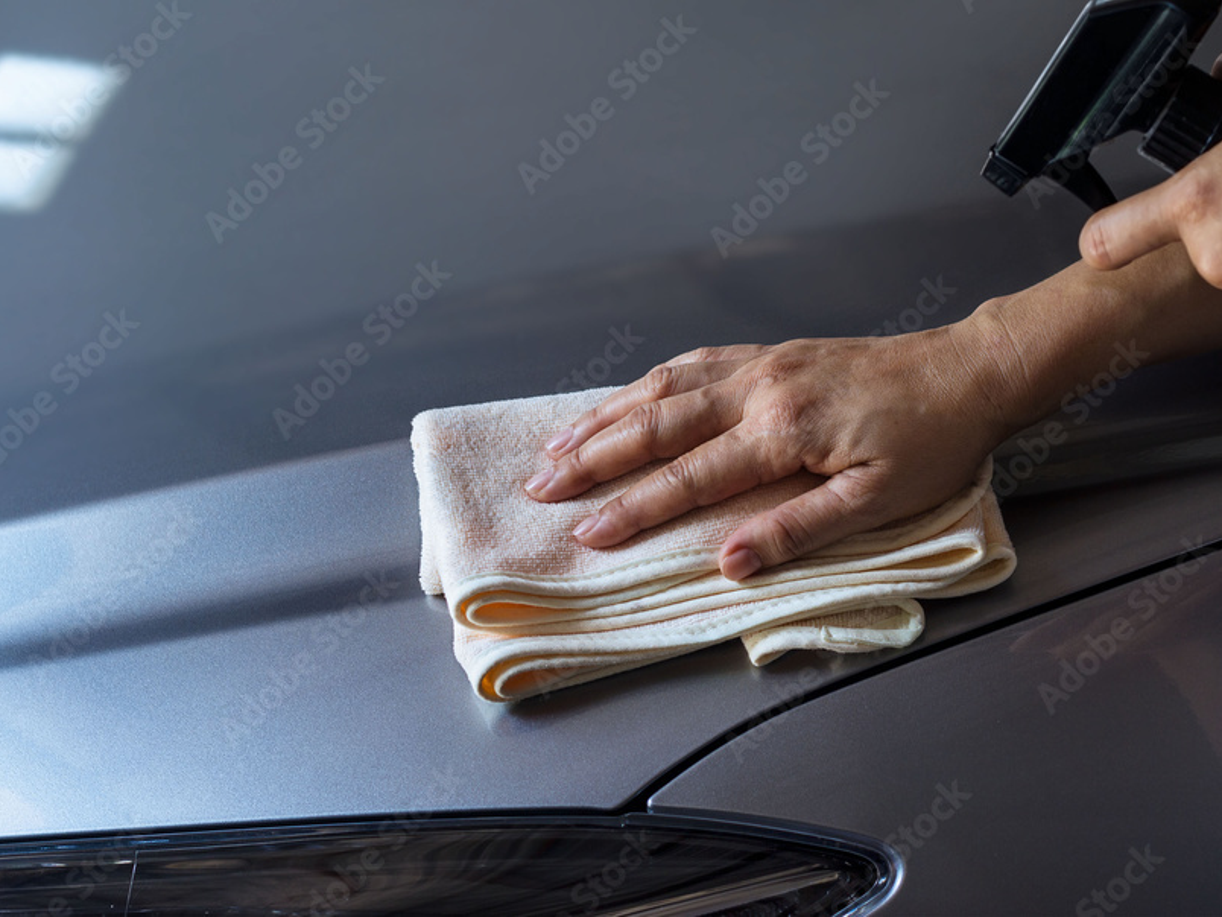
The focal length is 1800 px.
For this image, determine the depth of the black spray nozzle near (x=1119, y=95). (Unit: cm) 61.7 centimetres
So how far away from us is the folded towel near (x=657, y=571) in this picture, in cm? 59.5 centimetres
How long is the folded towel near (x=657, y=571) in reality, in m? 0.189 metres
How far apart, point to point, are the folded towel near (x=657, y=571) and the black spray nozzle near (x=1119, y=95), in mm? 226 millimetres
